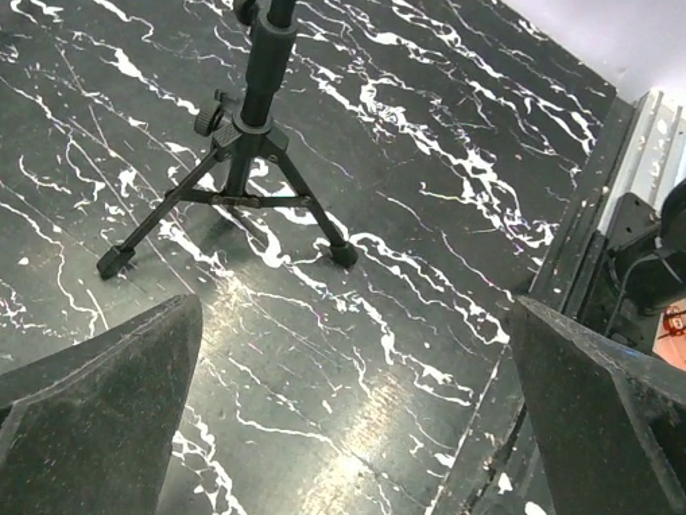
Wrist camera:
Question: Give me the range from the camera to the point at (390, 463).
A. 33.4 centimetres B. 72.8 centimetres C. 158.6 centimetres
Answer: A. 33.4 centimetres

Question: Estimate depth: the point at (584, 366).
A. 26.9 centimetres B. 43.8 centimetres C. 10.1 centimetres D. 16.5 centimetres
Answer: C. 10.1 centimetres

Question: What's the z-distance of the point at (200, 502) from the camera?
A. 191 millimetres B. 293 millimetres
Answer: B. 293 millimetres

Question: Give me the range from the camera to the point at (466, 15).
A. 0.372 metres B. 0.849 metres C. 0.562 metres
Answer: C. 0.562 metres

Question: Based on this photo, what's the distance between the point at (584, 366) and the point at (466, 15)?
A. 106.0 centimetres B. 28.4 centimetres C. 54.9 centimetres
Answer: C. 54.9 centimetres

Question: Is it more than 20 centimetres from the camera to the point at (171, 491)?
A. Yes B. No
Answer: A. Yes

